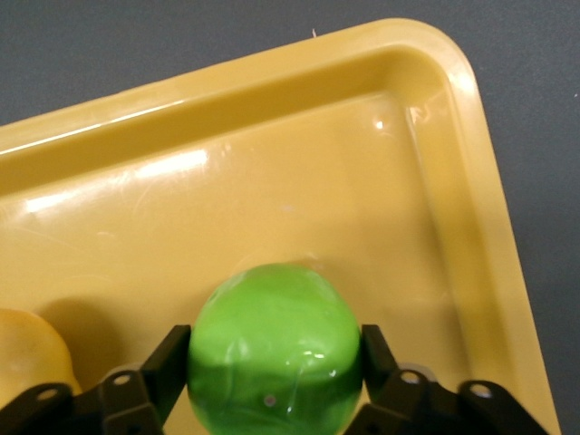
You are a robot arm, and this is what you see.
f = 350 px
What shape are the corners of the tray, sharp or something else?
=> The tray corner in view is smoothly rounded.
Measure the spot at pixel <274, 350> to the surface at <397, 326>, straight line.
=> 9.1 cm.
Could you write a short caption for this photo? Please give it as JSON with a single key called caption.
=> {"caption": "A gripper holds a shiny green round object over a yellow tray"}
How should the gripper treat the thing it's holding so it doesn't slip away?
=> Keep a steady, centred grip on both sides, since its surface is glossy and rounded.
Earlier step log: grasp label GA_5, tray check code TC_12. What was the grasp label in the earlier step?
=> GA_5
